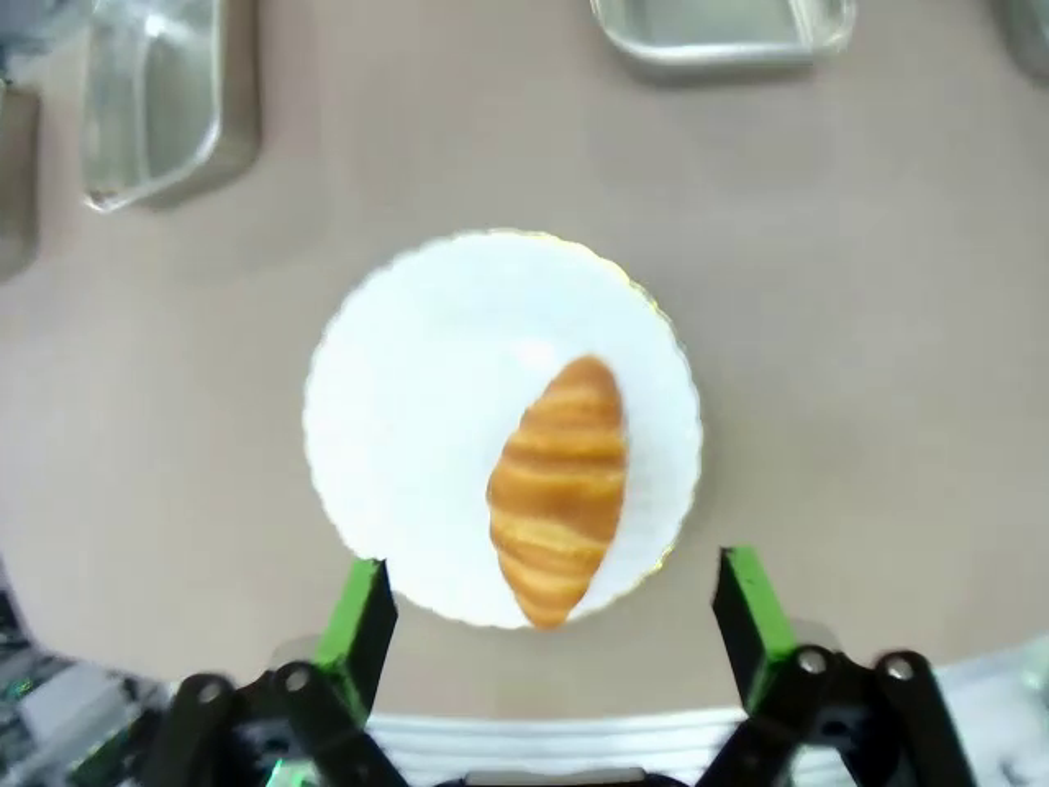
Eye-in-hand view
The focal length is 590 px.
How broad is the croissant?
6.5 cm
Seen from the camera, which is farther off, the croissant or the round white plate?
The round white plate
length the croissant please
12.0 cm
